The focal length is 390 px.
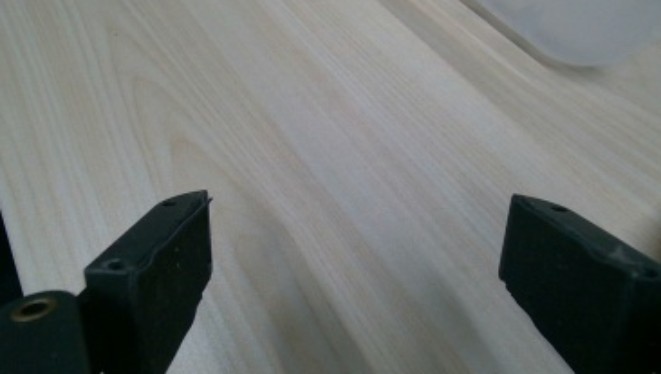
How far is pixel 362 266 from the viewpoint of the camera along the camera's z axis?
0.130 m

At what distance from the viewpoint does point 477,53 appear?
0.169m

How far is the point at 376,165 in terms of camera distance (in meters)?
0.147

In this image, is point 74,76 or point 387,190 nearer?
point 387,190

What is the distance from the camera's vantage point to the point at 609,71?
162 mm

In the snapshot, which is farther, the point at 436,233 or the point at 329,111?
the point at 329,111

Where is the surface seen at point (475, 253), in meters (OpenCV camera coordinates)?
(0.047, 0.022, 0.130)

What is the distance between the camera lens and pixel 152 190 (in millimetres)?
146

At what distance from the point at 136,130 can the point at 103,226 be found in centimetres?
4.2

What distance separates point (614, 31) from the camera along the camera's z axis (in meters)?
0.148

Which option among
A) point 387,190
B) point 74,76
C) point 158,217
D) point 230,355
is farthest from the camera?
point 74,76

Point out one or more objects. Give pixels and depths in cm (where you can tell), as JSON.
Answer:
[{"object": "light wooden tabletop", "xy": [297, 130], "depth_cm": 15.5}, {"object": "clear plastic box", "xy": [586, 9]}]

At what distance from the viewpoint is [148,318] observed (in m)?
0.064

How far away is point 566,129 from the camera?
150mm

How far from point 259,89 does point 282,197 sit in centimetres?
5.3

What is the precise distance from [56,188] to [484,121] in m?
0.168

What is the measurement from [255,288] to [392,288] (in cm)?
4.4

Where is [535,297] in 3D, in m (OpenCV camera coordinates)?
(0.044, 0.024, 0.086)
